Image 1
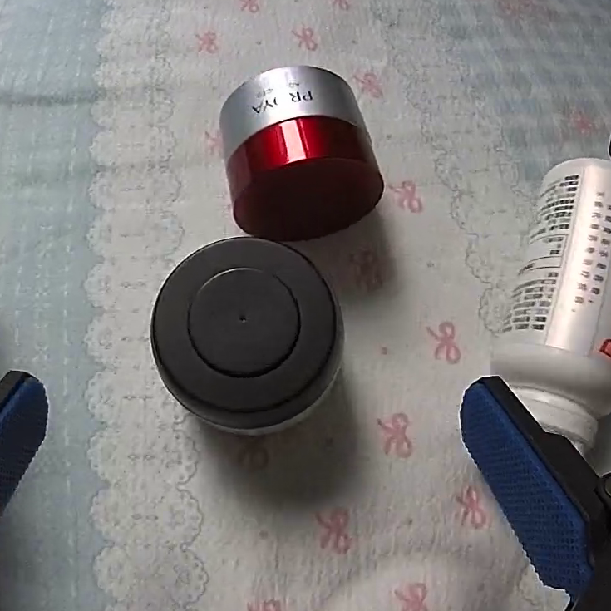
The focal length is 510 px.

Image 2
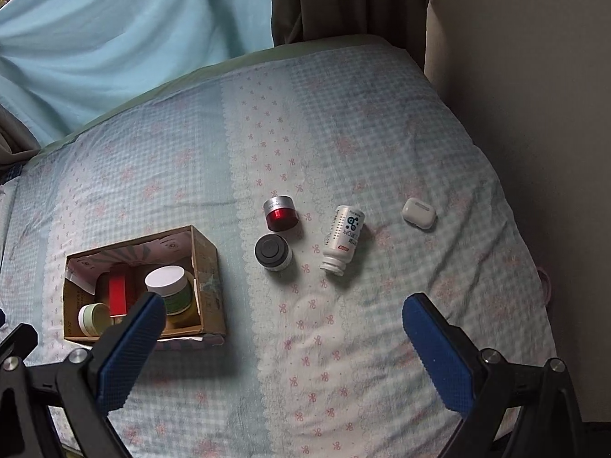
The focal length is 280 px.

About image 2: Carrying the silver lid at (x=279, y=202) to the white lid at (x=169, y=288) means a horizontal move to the left in the frame.
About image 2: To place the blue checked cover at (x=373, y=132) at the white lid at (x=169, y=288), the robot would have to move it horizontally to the left in the image.
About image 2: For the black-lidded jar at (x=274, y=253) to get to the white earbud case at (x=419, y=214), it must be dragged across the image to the right.
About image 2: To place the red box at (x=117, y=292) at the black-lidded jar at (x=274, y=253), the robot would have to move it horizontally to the right in the image.
